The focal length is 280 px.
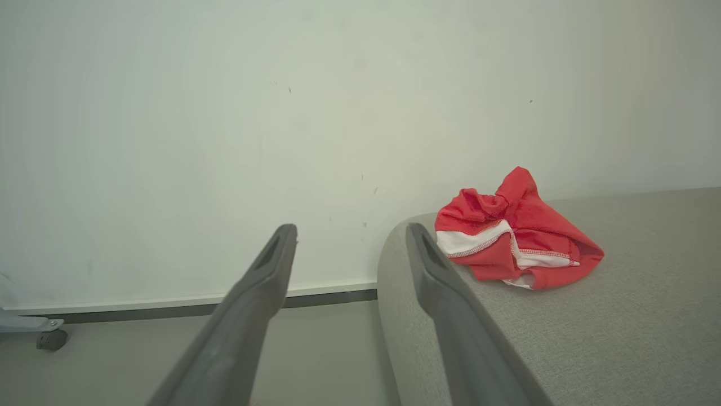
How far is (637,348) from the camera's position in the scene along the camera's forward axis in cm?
24.6

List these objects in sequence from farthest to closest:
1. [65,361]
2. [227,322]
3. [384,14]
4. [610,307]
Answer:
[65,361] → [384,14] → [610,307] → [227,322]

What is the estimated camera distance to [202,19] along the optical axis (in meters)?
0.542

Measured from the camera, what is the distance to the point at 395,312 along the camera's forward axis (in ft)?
1.531

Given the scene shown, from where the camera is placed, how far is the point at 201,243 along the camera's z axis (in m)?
0.733

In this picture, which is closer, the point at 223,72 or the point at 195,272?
the point at 223,72

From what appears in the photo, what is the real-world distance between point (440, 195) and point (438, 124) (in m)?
0.181

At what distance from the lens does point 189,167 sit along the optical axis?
0.656 meters

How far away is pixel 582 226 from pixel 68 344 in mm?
1282

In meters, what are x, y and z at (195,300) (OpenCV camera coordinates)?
(-0.478, 0.225, 0.797)

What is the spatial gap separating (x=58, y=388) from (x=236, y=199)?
0.625 m

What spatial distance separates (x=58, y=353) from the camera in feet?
2.330

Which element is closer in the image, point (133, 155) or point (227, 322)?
point (227, 322)

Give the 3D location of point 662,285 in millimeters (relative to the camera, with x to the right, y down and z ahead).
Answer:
(364, 75, 311)

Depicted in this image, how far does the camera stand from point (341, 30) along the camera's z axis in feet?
1.864

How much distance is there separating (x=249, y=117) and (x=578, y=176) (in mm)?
853

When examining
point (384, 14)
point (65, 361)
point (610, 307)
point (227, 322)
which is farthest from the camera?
point (65, 361)

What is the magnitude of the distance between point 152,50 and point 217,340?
73.9 cm

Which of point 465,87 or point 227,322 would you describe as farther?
point 465,87

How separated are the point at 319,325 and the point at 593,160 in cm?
86.3

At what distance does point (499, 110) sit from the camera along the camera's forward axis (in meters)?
0.650

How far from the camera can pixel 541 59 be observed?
0.608 metres

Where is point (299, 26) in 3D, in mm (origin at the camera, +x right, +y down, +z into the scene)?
(-123, -405, 561)
